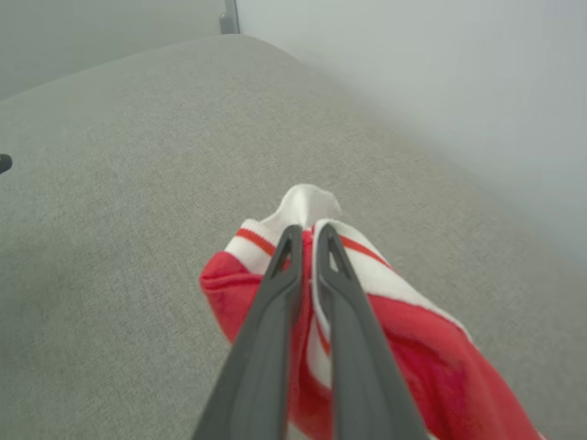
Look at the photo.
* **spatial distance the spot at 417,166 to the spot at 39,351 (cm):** 40.2
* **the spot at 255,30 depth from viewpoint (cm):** 87.2
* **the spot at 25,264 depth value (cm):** 27.4
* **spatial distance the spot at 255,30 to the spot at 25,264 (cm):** 85.7
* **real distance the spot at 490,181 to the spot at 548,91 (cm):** 15.8
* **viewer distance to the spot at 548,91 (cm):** 35.6
